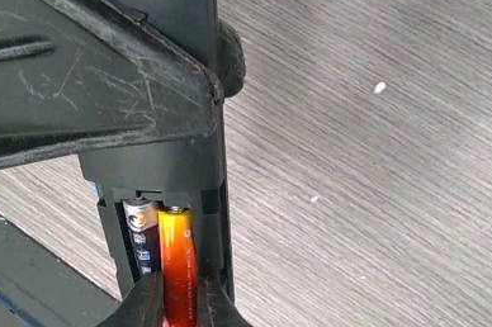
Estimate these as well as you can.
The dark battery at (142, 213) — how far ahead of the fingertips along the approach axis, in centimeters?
0.6 centimeters
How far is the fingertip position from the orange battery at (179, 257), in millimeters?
16 millimeters
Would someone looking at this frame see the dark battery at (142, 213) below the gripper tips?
no
